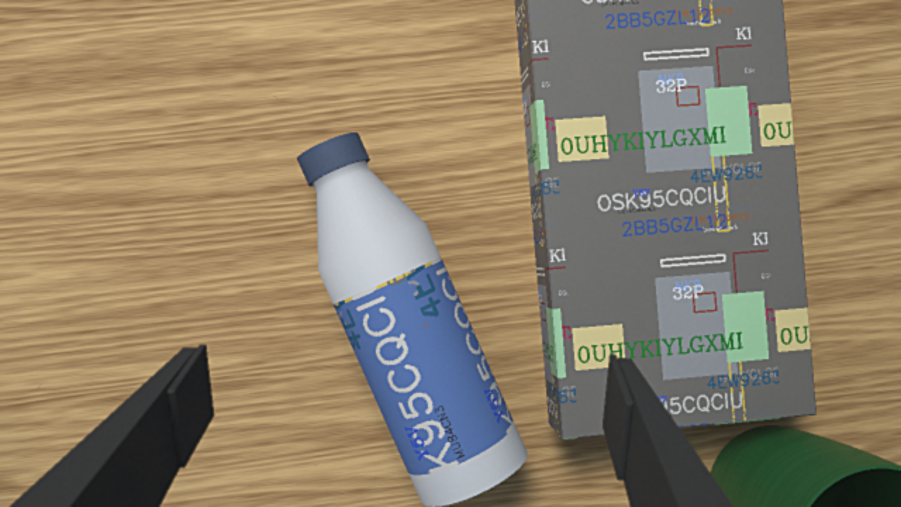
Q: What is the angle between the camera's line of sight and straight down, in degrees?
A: 4
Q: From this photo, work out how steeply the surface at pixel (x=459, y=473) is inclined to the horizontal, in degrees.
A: 10
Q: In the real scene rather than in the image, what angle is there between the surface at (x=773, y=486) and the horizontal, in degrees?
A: 89
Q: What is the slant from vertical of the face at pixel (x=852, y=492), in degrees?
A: 5
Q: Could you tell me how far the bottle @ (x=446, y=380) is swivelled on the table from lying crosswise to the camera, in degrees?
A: 66
